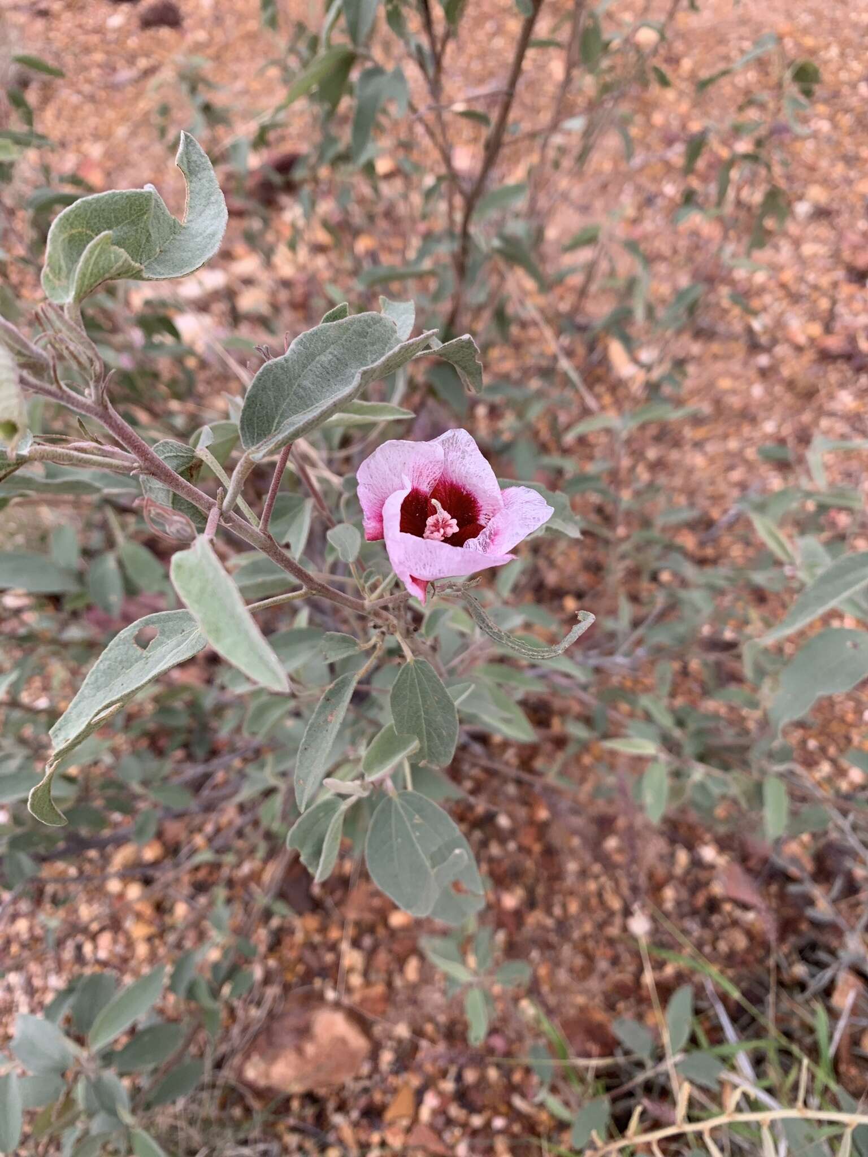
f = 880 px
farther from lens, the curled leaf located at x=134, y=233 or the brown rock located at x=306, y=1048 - the brown rock
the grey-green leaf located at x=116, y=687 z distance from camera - 18 cm
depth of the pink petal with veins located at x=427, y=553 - 18 cm
